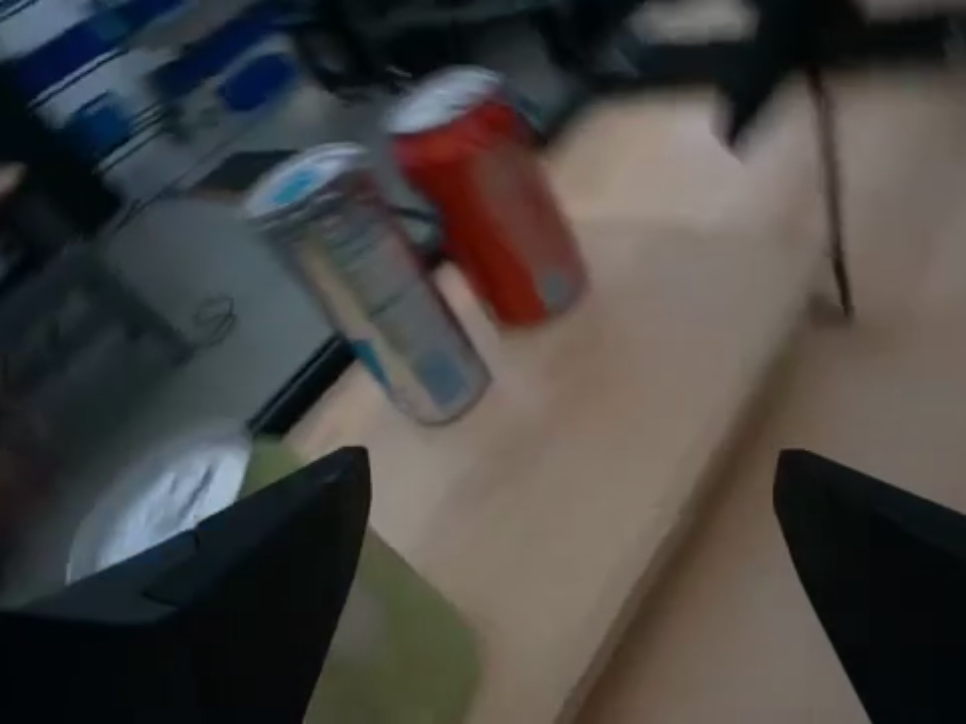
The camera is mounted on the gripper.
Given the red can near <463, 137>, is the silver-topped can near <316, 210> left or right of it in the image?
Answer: Left
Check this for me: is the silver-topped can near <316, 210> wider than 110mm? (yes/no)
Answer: No
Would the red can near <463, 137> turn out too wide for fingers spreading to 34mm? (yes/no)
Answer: Yes
